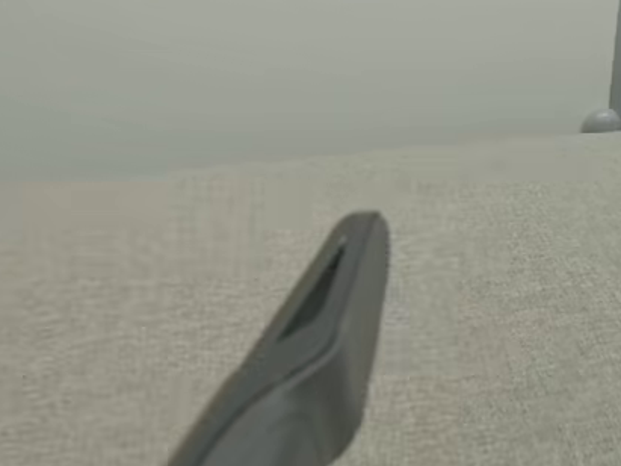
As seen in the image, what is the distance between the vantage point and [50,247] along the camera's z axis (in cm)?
35.7

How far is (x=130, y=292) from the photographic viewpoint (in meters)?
0.315

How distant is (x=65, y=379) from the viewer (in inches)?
10.93

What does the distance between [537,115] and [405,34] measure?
0.148 metres

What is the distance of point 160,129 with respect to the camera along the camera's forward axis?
2.310 feet

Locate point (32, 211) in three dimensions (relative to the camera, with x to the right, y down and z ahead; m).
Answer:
(-0.120, -0.011, 0.389)

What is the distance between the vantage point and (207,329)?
288 millimetres

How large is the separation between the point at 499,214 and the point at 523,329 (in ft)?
0.269

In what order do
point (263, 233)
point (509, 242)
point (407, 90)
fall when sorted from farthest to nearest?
point (407, 90), point (263, 233), point (509, 242)

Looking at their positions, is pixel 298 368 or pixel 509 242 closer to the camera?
pixel 298 368

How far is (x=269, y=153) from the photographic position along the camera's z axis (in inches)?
27.85

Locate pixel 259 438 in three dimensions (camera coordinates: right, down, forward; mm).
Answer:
(-4, 19, 74)

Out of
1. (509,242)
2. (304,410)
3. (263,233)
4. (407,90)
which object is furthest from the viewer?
(407,90)

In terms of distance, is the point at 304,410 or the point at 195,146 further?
the point at 195,146

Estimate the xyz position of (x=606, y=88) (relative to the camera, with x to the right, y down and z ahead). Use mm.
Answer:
(274, -137, 664)

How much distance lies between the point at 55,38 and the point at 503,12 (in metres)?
0.359

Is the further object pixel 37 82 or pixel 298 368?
pixel 37 82

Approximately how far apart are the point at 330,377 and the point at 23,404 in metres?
0.212

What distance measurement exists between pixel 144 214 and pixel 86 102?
1.155ft

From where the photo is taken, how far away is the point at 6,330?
1.010ft

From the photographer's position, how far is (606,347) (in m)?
0.240

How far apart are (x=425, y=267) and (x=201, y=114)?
43.4cm

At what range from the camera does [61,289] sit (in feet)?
1.067
